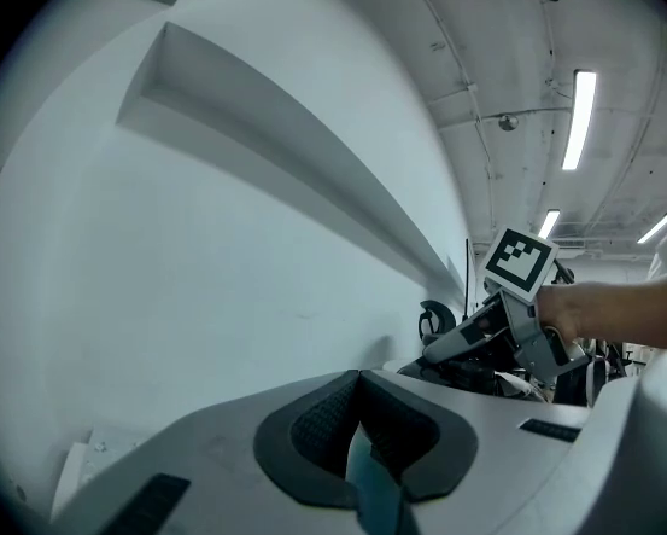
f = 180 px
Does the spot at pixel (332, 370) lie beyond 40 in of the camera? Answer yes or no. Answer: no
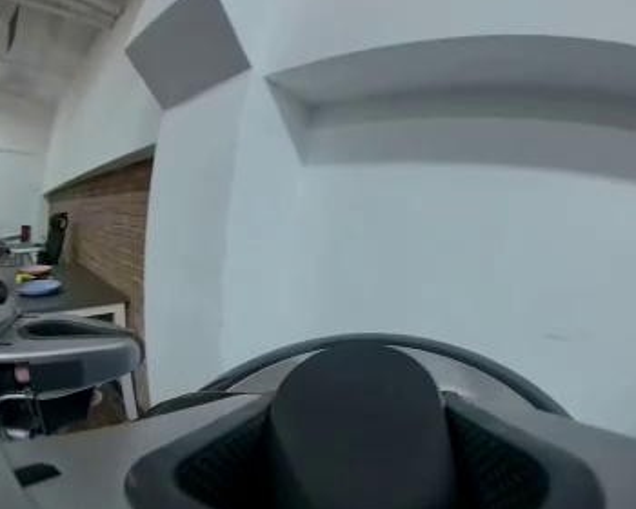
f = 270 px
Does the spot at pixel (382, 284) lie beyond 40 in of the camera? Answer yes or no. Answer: no
